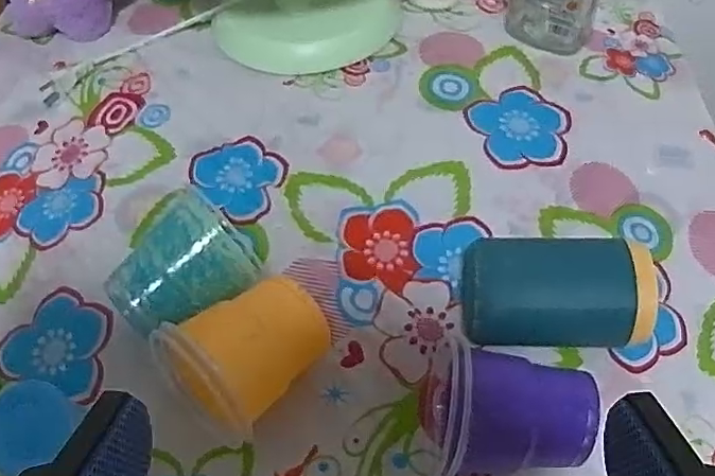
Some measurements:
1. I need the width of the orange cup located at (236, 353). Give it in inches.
Just about 2.3 inches.
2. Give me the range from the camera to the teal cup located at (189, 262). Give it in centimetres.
35.6 centimetres from the camera.
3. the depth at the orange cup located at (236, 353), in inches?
About 12.5 inches.
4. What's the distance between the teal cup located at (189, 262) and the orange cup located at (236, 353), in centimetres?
approx 6.8 centimetres
